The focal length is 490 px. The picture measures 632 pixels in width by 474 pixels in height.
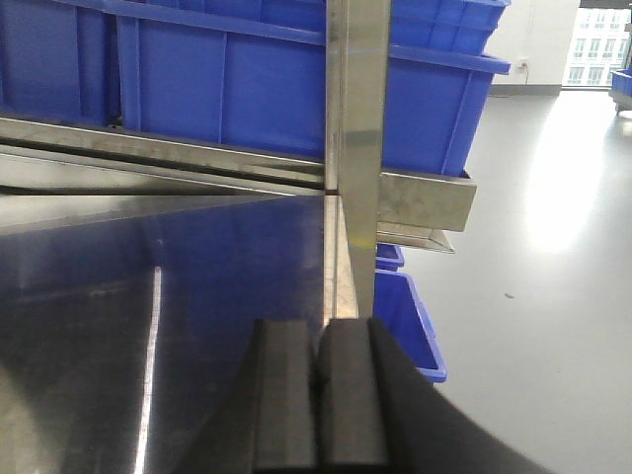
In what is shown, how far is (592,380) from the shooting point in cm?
144.9

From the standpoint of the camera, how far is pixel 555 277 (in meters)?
1.985

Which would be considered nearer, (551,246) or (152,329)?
(152,329)

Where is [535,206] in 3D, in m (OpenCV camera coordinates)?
(1.179, -0.077, 2.649)

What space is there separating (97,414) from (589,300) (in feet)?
6.371

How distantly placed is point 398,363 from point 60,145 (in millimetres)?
613

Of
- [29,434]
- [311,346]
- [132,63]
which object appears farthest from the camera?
[132,63]

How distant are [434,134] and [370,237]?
5.97 inches

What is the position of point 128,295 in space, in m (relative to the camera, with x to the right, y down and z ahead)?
(-0.147, 0.058, 0.384)

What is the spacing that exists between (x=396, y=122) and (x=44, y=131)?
16.81 inches

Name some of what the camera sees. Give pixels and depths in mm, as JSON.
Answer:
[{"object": "steel post", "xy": [358, 138], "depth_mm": 533}]

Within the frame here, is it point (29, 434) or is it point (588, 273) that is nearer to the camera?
point (29, 434)

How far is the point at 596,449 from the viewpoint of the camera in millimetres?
1224

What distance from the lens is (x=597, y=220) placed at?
2475 millimetres

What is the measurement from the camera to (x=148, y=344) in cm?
33.0

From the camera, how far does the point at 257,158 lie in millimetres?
591

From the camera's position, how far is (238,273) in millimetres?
414

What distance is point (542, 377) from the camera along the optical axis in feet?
4.811
